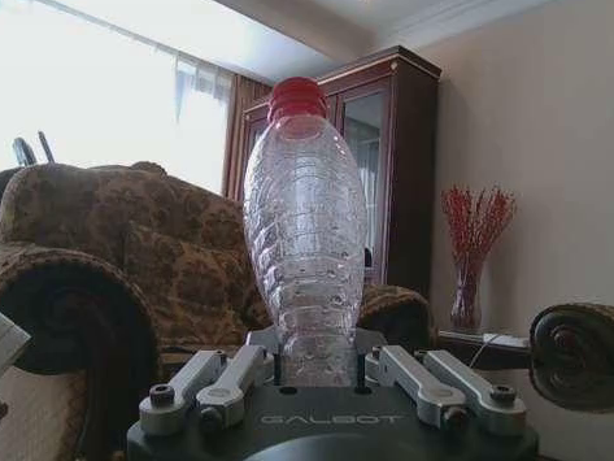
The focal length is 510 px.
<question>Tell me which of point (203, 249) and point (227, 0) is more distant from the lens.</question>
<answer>Point (227, 0).</answer>
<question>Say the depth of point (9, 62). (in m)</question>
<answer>About 2.99 metres.</answer>
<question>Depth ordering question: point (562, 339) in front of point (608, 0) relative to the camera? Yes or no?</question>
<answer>Yes.</answer>
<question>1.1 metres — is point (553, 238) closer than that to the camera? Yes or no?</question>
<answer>No.</answer>
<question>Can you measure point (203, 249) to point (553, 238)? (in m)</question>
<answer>About 1.77 metres.</answer>
